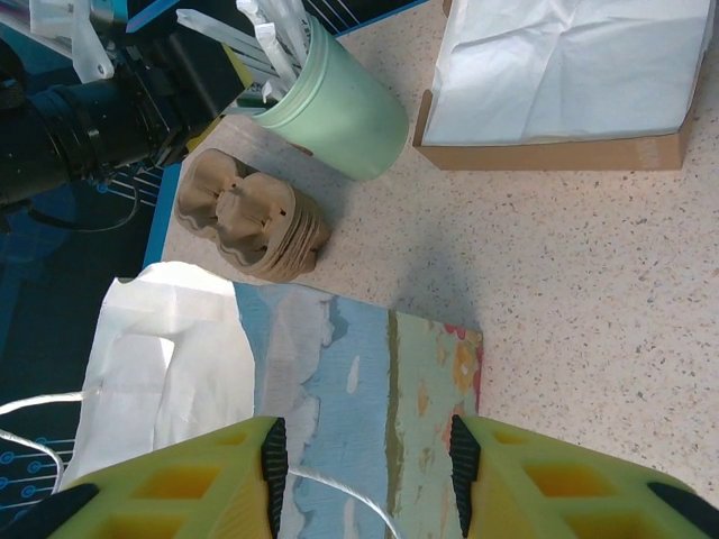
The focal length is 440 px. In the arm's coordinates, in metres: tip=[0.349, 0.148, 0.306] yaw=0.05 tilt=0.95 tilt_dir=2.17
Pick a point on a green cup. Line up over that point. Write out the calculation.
Green cup: pixel (338, 112)
Spot straight below the gripper: (603, 419)
Gap right in the image ≈ -0.164 m
Gap up in the image ≈ 0.274 m
Image right, in the arm's axes = (cos(yaw), sin(yaw)) = (cos(0.05), sin(0.05)) = (0.999, 0.050)
Image up, in the arm's axes = (-sin(yaw), cos(yaw)) = (-0.050, 0.999)
Move = gap right · image right + gap up · image up = -0.164 · (0.999, 0.050) + 0.274 · (-0.050, 0.999) = (-0.178, 0.266) m
New position = tip + move = (0.349, 0.148) + (-0.178, 0.266) = (0.171, 0.414) m
Distance to move = √((-0.178)² + 0.266²) = 0.320 m
Lined up before moving (within 0.02 m)? 0.320 ≥ 0.02, so no
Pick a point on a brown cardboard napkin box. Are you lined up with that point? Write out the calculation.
Brown cardboard napkin box: pixel (660, 152)
Spot straight below the gripper: (603, 419)
Gap right in the image ≈ 0.069 m
Gap up in the image ≈ 0.179 m
Image right, in the arm's axes = (cos(yaw), sin(yaw)) = (cos(0.05), sin(0.05)) = (0.999, 0.050)
Image up, in the arm's axes = (-sin(yaw), cos(yaw)) = (-0.050, 0.999)
Move = gap right · image right + gap up · image up = 0.069 · (0.999, 0.050) + 0.179 · (-0.050, 0.999) = (0.060, 0.182) m
New position = tip + move = (0.349, 0.148) + (0.060, 0.182) = (0.409, 0.330) m
Distance to move = √(0.060² + 0.182²) = 0.192 m
Lined up (within 0.02 m)? 0.192 ≥ 0.02, so no
